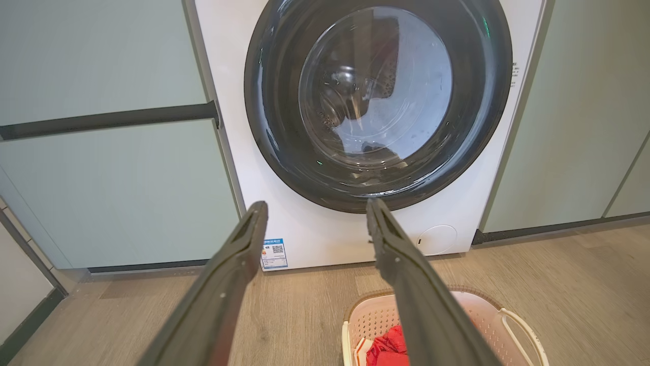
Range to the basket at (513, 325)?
40.6 centimetres.
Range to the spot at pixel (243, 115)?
47.5 centimetres.
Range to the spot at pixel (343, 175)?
54.2 centimetres.
